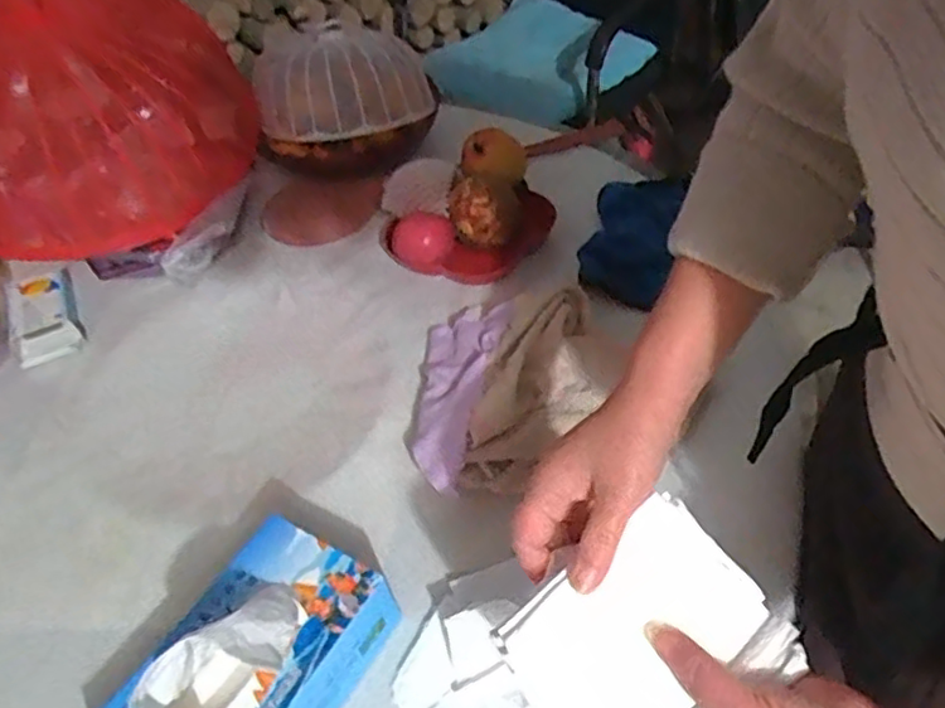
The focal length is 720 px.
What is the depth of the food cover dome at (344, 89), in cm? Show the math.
Edges: (253, 85), (431, 85)
Actual size ≈ 23.6 cm
Size in pixels = 431 - 253 = 178 px
Distance = focal length · actual size / size in pixels = 720 · 23.6 / 178 = 95.5 cm
